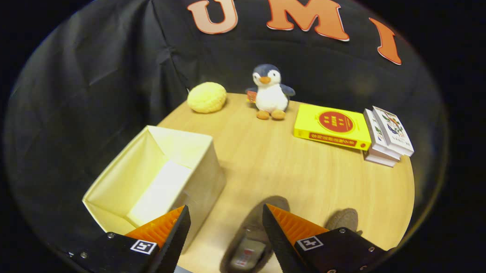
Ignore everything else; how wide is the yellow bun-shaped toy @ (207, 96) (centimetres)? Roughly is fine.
16 centimetres
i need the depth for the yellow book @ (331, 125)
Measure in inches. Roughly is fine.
16 inches
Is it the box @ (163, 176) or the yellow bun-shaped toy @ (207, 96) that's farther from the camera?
the yellow bun-shaped toy
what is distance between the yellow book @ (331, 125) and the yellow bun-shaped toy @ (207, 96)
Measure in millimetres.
466 millimetres
